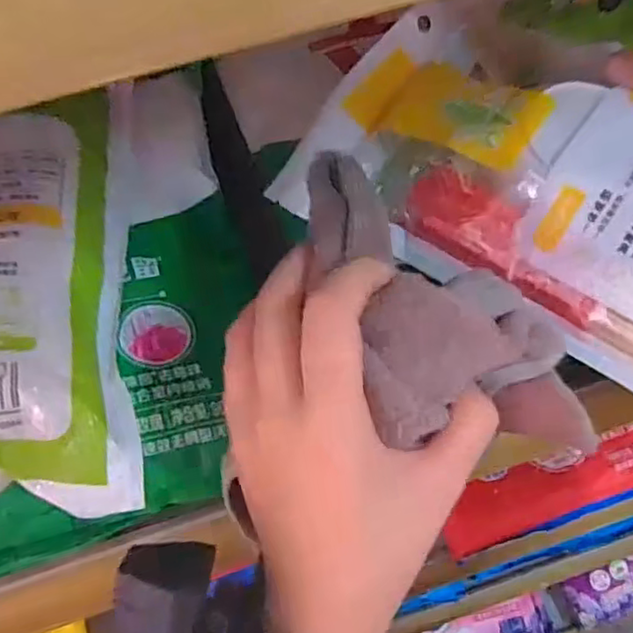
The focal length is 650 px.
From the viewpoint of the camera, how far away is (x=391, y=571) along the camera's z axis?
0.685 feet

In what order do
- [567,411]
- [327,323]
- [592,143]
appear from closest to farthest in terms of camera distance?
[327,323], [567,411], [592,143]

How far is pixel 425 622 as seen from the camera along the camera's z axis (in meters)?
0.763

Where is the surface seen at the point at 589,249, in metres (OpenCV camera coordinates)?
(0.119, -0.028, 0.274)

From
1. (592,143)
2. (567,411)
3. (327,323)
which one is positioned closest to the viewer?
(327,323)

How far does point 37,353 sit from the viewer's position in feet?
0.864

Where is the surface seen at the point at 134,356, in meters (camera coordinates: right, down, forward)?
(-0.086, 0.022, 0.324)

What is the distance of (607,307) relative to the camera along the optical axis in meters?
0.273

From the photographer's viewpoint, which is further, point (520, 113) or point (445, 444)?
point (520, 113)

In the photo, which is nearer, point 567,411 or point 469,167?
point 567,411

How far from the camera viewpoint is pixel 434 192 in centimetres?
30.1

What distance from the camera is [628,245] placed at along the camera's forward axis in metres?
0.269

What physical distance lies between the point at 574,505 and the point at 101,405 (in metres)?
0.453

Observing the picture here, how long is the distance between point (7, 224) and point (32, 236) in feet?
0.037

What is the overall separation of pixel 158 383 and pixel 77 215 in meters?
0.083

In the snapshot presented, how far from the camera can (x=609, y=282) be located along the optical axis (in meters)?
0.272

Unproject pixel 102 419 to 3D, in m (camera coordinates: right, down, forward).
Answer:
(-0.083, 0.043, 0.265)

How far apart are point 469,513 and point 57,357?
0.387m

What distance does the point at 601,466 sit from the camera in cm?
56.3

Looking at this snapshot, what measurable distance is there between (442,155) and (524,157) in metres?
0.037

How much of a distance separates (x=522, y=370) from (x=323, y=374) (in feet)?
0.274

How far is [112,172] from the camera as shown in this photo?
1.084 feet
